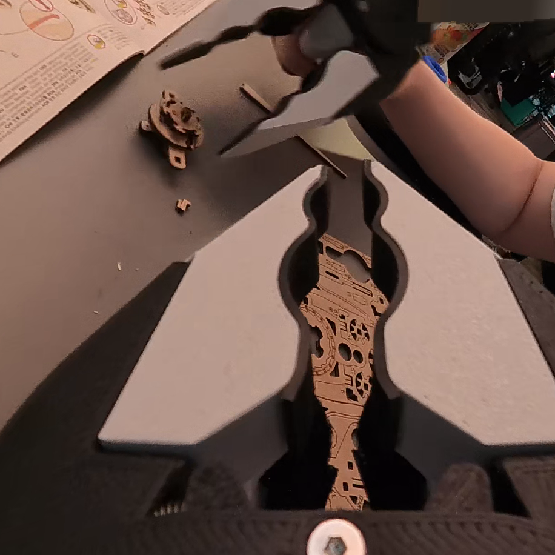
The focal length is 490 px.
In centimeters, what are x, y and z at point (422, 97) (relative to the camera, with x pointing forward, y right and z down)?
(39.8, 13.0, -15.9)

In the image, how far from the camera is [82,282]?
0.668ft

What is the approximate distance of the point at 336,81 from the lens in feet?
0.85

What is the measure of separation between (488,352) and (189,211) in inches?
7.98

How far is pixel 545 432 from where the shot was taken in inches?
2.51

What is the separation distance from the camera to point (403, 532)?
0.05 m

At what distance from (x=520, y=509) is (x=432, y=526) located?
0.01 metres

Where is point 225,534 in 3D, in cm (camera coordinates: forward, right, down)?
(5.7, -0.5, 2.6)

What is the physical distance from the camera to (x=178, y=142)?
10.10 inches

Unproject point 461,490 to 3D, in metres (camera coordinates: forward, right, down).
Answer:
(0.059, 0.023, 0.025)

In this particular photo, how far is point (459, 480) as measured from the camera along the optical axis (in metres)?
0.06

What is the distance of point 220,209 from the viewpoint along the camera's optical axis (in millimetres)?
272

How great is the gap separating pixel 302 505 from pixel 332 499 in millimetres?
18

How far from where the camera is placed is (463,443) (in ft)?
0.21

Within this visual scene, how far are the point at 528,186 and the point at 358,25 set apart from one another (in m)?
0.28

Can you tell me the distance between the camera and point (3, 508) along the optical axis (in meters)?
0.07
